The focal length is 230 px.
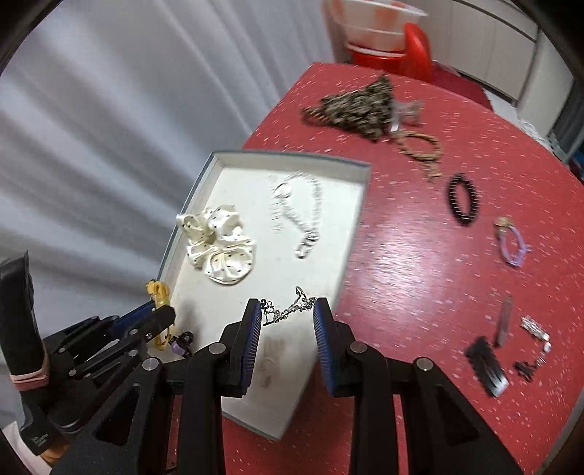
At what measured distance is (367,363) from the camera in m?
0.067

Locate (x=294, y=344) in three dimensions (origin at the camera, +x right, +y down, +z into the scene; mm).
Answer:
(7, 96, 211)

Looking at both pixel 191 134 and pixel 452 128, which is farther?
pixel 191 134

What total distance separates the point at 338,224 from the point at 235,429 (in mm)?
270

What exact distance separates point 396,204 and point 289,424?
26.7 centimetres

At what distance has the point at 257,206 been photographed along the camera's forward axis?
0.878ft

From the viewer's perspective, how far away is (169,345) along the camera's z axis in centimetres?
25.0

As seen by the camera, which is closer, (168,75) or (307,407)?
(307,407)

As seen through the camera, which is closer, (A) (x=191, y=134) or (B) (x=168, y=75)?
(B) (x=168, y=75)

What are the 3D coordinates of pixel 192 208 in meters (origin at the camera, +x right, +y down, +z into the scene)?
(-0.125, -0.054, 0.276)

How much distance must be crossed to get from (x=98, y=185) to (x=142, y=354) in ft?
1.134

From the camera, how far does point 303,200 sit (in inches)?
9.89

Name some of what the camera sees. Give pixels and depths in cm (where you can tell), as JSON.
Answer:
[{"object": "brown bead bracelet", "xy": [420, 144]}, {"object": "red table", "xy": [420, 274], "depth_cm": 19.7}, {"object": "purple tie", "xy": [511, 245]}, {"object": "purple clip", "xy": [183, 342], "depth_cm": 23.0}, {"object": "black coil tie", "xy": [464, 199]}, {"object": "thin silver chain", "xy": [290, 311]}]

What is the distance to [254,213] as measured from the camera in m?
0.265

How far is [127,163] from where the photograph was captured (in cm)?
35.2

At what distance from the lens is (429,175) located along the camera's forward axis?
219 millimetres

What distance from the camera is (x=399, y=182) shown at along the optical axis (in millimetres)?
229

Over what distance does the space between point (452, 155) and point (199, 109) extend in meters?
0.482
